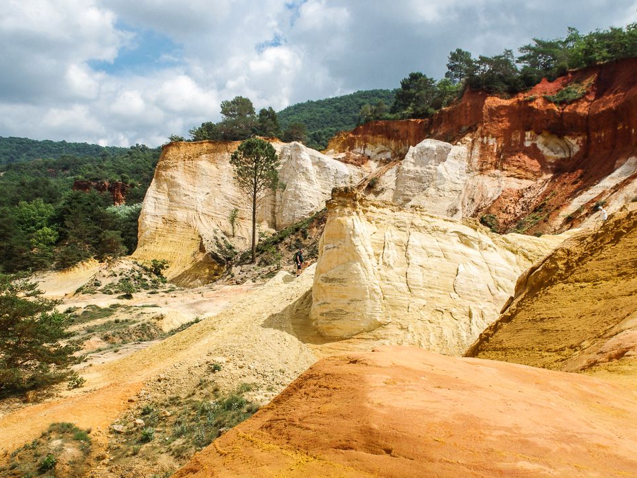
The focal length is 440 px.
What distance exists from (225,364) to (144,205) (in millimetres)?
34476

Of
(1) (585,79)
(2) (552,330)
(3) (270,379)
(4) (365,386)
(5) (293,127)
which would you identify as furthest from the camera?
(5) (293,127)

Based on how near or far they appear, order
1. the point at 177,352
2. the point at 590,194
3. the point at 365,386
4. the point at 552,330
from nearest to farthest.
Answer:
the point at 365,386 → the point at 552,330 → the point at 177,352 → the point at 590,194

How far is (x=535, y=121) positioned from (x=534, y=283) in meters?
32.8

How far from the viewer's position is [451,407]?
392cm

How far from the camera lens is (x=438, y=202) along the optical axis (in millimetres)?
38909

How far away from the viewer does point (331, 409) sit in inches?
165

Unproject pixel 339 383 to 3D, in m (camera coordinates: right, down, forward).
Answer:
(0.22, 1.51, 4.63)

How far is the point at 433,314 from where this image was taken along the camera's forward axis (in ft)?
45.9

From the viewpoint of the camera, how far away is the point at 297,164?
46.7 meters

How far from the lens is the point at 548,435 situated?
3517 mm

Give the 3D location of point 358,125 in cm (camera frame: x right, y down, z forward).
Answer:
(471, -1335, 5197)

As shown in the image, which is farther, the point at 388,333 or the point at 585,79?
the point at 585,79

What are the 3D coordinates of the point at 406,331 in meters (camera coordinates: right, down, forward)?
(2.67, 2.81, 13.53)

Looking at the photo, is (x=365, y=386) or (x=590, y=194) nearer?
(x=365, y=386)

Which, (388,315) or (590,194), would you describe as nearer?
(388,315)

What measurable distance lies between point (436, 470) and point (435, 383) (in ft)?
4.60

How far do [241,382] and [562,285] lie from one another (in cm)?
844

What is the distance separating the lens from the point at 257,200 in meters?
46.3

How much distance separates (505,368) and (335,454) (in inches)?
113

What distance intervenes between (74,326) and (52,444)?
43.1ft

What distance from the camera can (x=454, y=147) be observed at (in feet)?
133

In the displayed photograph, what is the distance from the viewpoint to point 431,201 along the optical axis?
3896 cm
